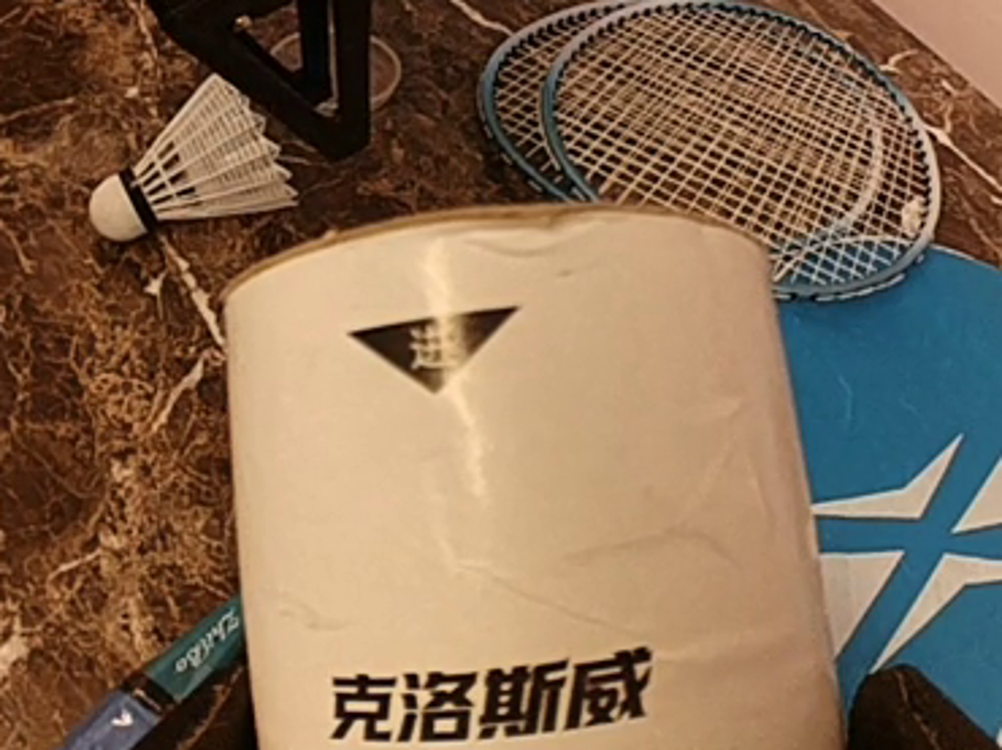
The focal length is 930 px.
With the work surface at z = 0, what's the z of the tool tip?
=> 6.7 inches
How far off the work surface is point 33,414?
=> 0.0 inches
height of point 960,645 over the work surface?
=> 0.7 inches
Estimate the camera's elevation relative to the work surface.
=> 10.7 inches
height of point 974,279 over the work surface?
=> 0.7 inches
